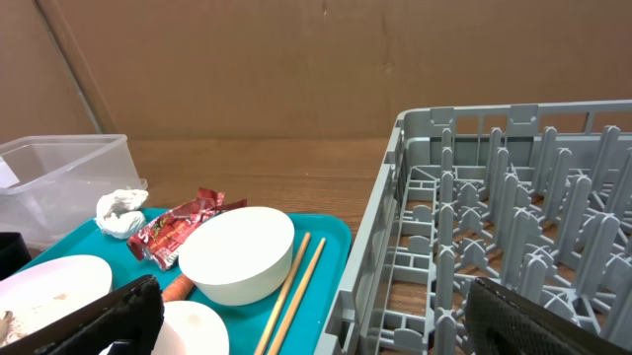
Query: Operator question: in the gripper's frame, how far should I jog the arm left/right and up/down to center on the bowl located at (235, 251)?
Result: left: 8.2 cm, then down: 13.9 cm
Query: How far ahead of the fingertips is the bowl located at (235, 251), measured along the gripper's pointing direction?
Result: 19.8 cm
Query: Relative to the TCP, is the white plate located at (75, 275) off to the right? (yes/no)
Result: no
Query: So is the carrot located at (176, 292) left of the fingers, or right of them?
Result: left
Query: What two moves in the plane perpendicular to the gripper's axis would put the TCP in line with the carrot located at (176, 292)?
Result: left: 13.8 cm, then down: 16.7 cm
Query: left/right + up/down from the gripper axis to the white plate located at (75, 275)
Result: left: 28.7 cm, then down: 19.6 cm
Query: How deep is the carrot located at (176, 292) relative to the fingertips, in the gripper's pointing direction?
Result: 16.9 cm
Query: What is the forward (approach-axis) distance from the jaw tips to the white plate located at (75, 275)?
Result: 22.3 cm
